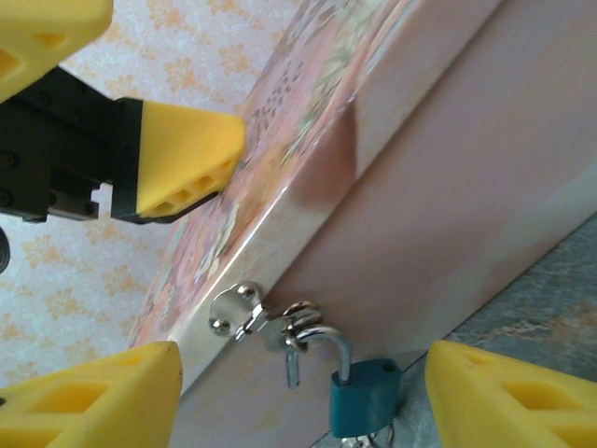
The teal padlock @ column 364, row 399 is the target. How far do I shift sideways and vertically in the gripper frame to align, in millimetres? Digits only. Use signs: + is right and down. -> (20, 34)
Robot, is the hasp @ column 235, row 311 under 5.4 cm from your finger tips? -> Yes.
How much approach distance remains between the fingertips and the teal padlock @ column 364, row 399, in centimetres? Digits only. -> 1.5
